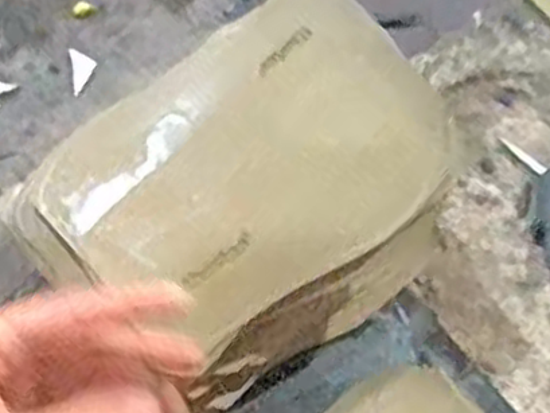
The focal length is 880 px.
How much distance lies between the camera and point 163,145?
1.863ft

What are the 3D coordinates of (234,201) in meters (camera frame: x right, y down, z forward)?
(-0.025, -0.003, 0.548)

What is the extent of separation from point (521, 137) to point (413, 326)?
19.4 centimetres

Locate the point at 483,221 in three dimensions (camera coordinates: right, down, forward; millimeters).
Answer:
(162, 13, 708)

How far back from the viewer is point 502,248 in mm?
701

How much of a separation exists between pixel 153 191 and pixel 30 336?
225mm

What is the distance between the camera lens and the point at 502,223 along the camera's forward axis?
0.711m

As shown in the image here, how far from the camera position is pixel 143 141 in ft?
1.865

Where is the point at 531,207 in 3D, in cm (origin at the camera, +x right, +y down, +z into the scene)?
(20.1, 0.3, 71.9)

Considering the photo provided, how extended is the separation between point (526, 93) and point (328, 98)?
24.3cm

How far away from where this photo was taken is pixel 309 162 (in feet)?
1.848

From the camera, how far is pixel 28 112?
75.3cm

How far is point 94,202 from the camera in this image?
54.6 cm

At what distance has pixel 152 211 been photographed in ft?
1.782

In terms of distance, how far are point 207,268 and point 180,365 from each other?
153 mm

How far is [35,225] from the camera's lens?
541 millimetres
